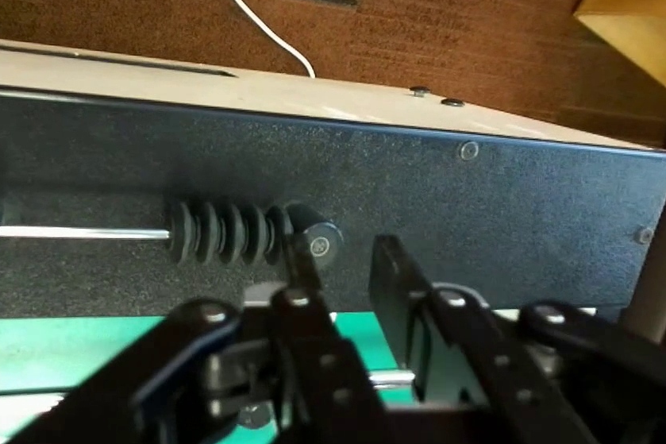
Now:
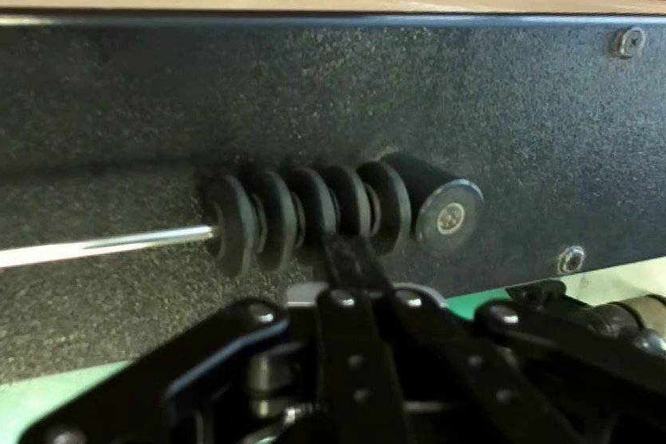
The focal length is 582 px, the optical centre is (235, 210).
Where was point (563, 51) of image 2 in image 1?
[420, 151]
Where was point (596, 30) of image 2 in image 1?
[442, 141]
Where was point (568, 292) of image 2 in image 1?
hidden
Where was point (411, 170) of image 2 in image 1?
[303, 215]
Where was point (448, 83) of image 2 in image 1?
[336, 164]
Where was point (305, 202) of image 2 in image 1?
[227, 225]
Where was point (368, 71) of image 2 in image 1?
[281, 150]
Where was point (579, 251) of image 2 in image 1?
hidden
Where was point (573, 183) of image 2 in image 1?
[433, 243]
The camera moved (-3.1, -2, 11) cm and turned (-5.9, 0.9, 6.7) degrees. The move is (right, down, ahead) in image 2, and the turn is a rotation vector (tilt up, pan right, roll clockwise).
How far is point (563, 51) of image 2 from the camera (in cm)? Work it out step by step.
Same point in image 1: (420, 151)
Lens distortion: small
Corrected for the turn = (420, 151) rotated by (5.9, -0.9, -6.7) degrees = (401, 69)
Parallax in x = 401 - 563 = -162 px
Pixels from centre = 401 - 235 = 166 px
Depth = (focal length * move right - pixels from centre * move ahead) / parallax = (582 * (-3.1) - 166 * 11) / (-162) = (-1804.2 - 1826) / (-162) = -3630.2 / (-162) = 22.4 cm
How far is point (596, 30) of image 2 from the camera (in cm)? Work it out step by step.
Same point in image 1: (442, 141)
Lens distortion: small
Corrected for the turn = (442, 141) rotated by (5.9, -0.9, -6.7) degrees = (423, 56)
Parallax in x = 423 - 596 = -173 px
Pixels from centre = 423 - 235 = 188 px
Depth = (focal length * move right - pixels from centre * move ahead) / parallax = (582 * (-3.1) - 188 * 11) / (-173) = (-1804.2 - 2068) / (-173) = -3872.2 / (-173) = 22.4 cm
